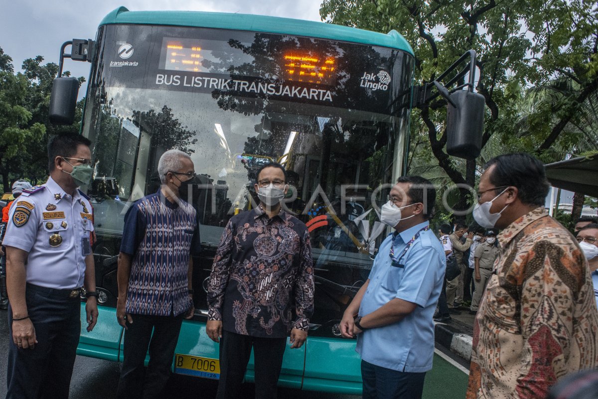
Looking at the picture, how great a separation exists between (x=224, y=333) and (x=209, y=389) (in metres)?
1.70

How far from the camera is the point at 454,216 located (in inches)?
545

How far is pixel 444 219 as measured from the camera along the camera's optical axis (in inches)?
898

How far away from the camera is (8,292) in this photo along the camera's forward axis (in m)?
2.60

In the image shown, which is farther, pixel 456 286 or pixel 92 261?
pixel 456 286

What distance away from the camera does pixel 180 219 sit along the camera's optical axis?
328 centimetres

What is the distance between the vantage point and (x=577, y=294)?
1.63m

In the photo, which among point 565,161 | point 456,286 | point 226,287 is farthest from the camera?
point 456,286

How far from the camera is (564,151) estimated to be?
12.3m

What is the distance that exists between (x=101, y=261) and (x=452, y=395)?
360 centimetres

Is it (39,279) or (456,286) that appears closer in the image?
(39,279)

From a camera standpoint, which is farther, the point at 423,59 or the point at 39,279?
the point at 423,59

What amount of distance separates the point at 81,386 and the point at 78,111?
877 inches

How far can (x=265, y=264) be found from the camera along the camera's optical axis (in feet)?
9.67

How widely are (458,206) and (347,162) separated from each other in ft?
27.1

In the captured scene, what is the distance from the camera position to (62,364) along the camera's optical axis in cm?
289

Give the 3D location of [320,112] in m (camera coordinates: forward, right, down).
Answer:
(3.78, 0.17, -0.70)

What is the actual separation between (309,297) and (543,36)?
31.3ft

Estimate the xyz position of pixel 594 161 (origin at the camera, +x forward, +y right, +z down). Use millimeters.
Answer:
(5766, 3631, -471)

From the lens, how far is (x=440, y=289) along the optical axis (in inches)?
106

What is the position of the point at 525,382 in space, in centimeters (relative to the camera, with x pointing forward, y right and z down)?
(162, 78, 63)

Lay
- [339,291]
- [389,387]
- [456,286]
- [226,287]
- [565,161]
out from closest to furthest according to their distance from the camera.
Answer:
[389,387]
[226,287]
[339,291]
[565,161]
[456,286]

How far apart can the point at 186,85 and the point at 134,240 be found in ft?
4.58
